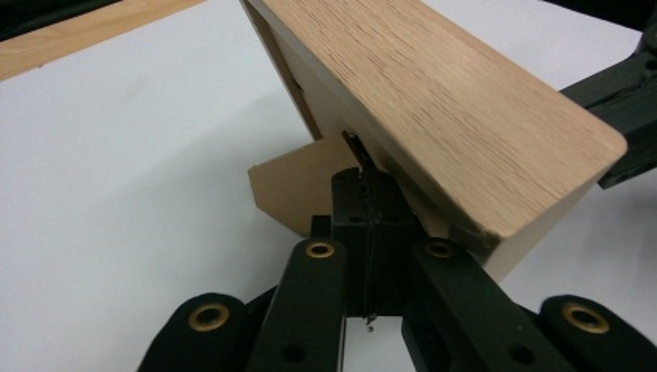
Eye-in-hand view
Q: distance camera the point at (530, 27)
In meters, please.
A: Depth: 0.336 m.
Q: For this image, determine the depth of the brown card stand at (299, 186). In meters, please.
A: I'd say 0.141 m.
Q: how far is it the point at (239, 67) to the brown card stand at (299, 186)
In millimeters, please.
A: Close to 160 mm.
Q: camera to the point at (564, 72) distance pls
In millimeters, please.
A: 286 mm or so.
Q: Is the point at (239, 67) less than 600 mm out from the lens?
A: yes
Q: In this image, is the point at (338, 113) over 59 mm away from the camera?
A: yes
